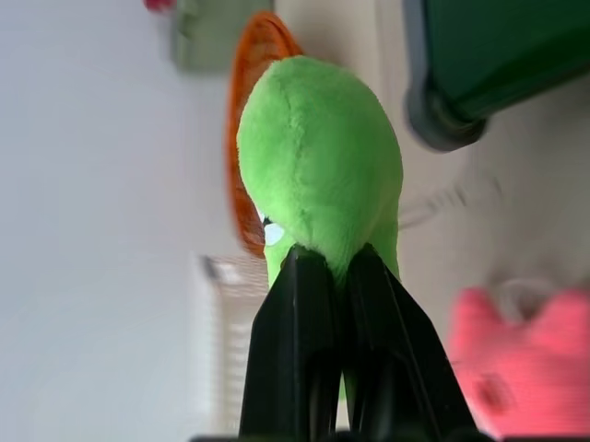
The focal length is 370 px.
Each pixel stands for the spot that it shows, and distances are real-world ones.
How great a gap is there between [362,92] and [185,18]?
1.608ft

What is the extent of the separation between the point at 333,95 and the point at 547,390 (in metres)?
0.14

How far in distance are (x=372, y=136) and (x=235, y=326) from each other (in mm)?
274

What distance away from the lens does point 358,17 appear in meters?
0.34

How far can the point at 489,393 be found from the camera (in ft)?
0.51

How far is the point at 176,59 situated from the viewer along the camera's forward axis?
1.849 ft

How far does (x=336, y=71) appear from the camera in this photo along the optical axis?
3.68 inches

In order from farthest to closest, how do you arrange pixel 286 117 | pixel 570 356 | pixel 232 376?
1. pixel 232 376
2. pixel 570 356
3. pixel 286 117

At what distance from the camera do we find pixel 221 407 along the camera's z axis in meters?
0.33

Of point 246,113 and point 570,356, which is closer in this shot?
point 246,113

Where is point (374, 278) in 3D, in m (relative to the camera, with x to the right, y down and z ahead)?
(0.016, 0.011, 0.070)

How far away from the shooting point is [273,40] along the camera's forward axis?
39.7 centimetres

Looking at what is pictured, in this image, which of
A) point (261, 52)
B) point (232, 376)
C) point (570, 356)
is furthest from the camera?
point (261, 52)

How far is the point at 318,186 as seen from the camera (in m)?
0.08

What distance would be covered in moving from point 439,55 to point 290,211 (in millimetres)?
118

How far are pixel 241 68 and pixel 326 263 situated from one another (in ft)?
1.49

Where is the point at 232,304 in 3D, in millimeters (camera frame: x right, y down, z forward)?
(-58, 77, 341)

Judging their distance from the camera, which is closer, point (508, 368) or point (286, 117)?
point (286, 117)

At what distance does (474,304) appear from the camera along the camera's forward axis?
188 millimetres

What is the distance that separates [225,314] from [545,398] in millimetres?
244

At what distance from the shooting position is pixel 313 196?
7.8cm

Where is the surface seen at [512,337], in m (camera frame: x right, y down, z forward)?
(0.100, 0.053, 0.164)

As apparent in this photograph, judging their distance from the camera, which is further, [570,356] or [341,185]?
[570,356]
